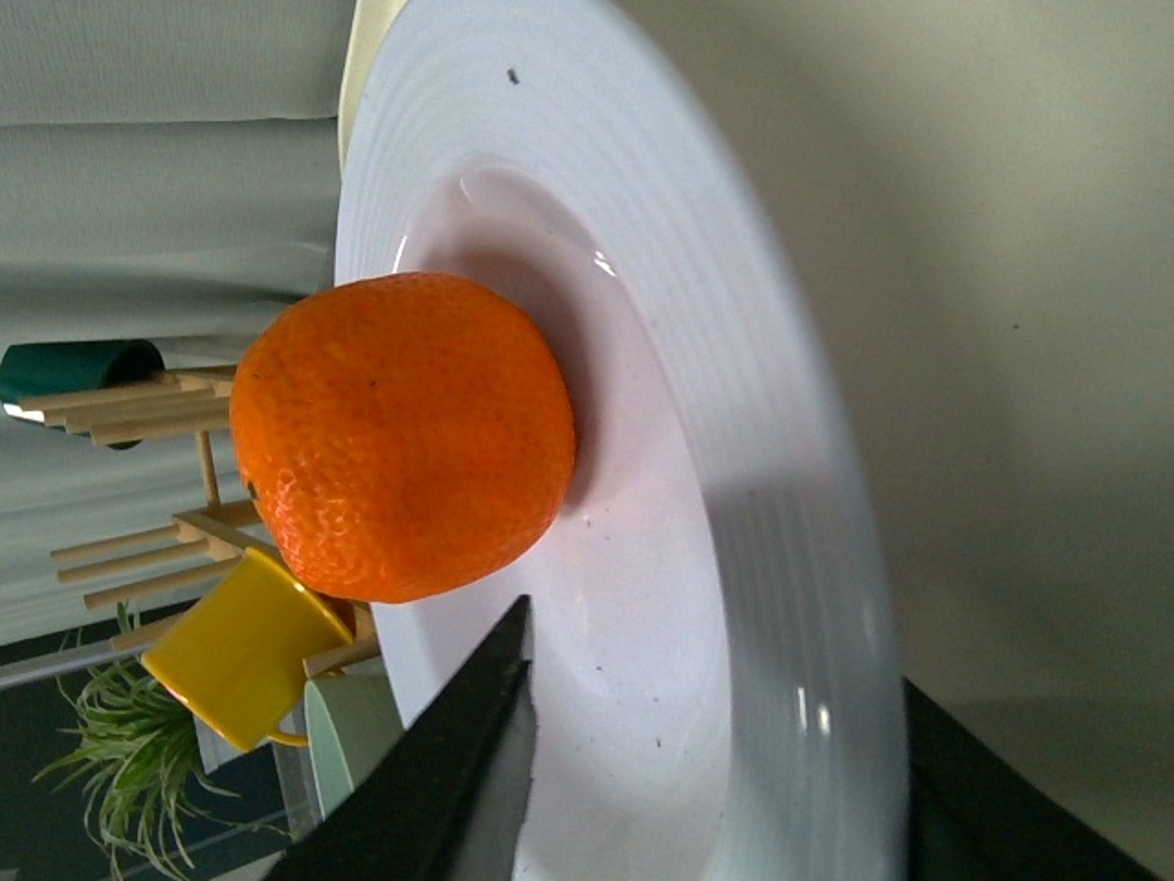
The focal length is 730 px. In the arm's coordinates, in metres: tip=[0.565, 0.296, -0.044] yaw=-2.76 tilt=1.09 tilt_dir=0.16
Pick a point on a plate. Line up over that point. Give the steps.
Plate: pixel (536, 156)
Going straight down, the gripper lands at: (644, 612)
Offset right in the image ≈ -0.039 m
Offset up in the image ≈ 0.060 m
Image right, in the arm's axes = (cos(yaw), sin(yaw)) = (cos(-2.76), sin(-2.76)) = (-0.928, -0.372)
Image up, in the arm's axes = (-sin(yaw), cos(yaw)) = (0.372, -0.928)
Move = offset right * image right + offset up * image up = -0.039 * (-0.928, -0.372) + 0.060 * (0.372, -0.928) = (0.059, -0.041) m
Goal = tip + move = (0.565, 0.296) + (0.059, -0.041) = (0.624, 0.255) m
Length of the move = sqrt(0.059^2 + (-0.041)^2) = 0.072 m
Already lined up (within 0.02 m)? 0.072 >= 0.02, so no
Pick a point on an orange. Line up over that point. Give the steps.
Orange: pixel (400, 417)
Going straight down, the gripper lands at: (644, 612)
Offset right in the image ≈ -0.055 m
Offset up in the image ≈ 0.016 m
Image right, in the arm's axes = (cos(yaw), sin(yaw)) = (cos(-2.76), sin(-2.76)) = (-0.928, -0.372)
Image up, in the arm's axes = (-sin(yaw), cos(yaw)) = (0.372, -0.928)
Move = offset right * image right + offset up * image up = -0.055 * (-0.928, -0.372) + 0.016 * (0.372, -0.928) = (0.057, 0.006) m
Goal = tip + move = (0.565, 0.296) + (0.057, 0.006) = (0.622, 0.302) m
Length of the move = sqrt(0.057^2 + 0.006^2) = 0.057 m
Already lined up (within 0.02 m)? 0.057 >= 0.02, so no
